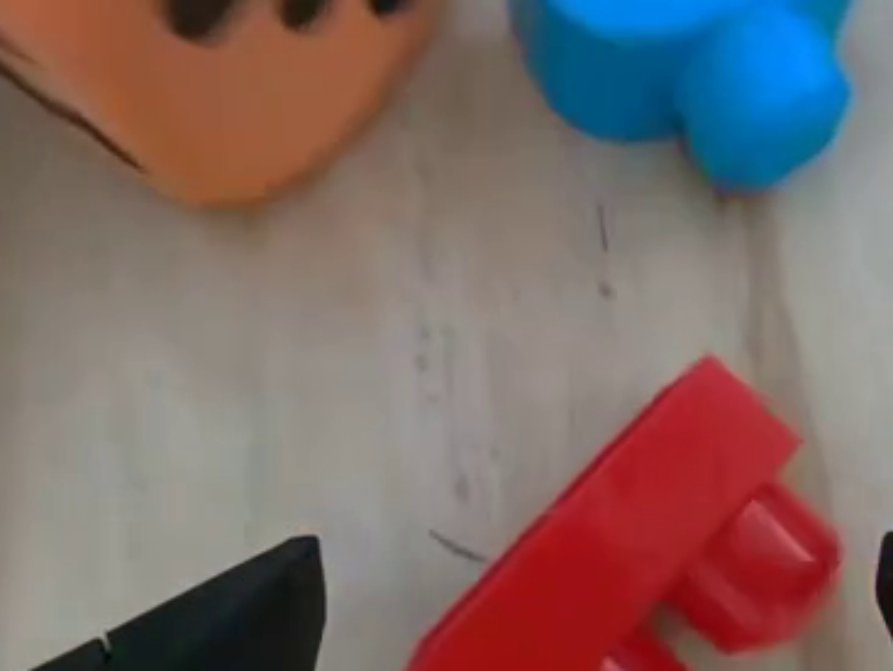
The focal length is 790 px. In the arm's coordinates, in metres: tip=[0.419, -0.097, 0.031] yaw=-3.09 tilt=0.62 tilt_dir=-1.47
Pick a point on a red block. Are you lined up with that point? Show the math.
Red block: pixel (628, 596)
Where the gripper would land if lowered vertically: (595, 563)
Error right in the image: about 0.005 m
Error up in the image: about -0.004 m
Image right, in the arm's axes = (cos(yaw), sin(yaw)) = (cos(-3.09), sin(-3.09)) = (-0.999, -0.052)
Image up, in the arm's axes = (-sin(yaw), cos(yaw)) = (0.052, -0.999)
Move = error right * image right + error up * image up = 0.005 * (-0.999, -0.052) + (-0.004) * (0.052, -0.999) = (-0.005, 0.004) m
Target = tip + move = (0.419, -0.097) + (-0.005, 0.004) = (0.414, -0.093) m
Length of the move = sqrt((-0.005)^2 + 0.004^2) = 0.006 m
Lined up (within 0.02 m)? 0.006 < 0.02, so yes
